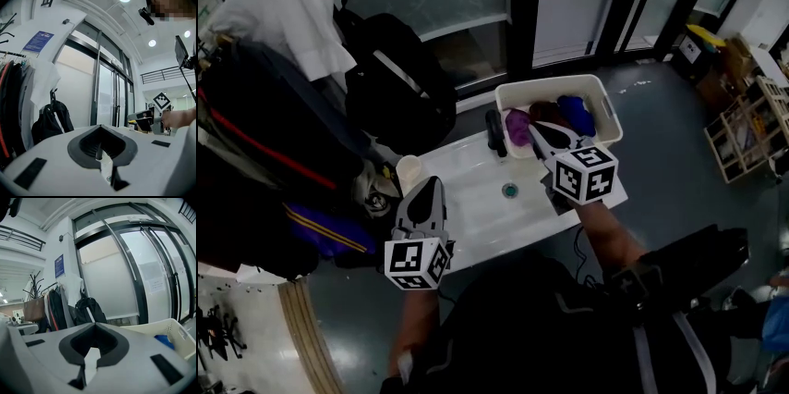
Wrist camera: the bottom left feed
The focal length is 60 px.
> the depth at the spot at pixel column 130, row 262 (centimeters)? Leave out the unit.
80.6
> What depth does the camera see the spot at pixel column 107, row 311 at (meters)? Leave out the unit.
1.096
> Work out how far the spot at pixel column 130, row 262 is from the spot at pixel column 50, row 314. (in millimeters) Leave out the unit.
1383
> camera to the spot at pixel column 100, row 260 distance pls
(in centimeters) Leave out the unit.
105.5
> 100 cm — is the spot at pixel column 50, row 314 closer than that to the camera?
yes
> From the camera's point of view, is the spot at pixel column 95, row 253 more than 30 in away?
yes
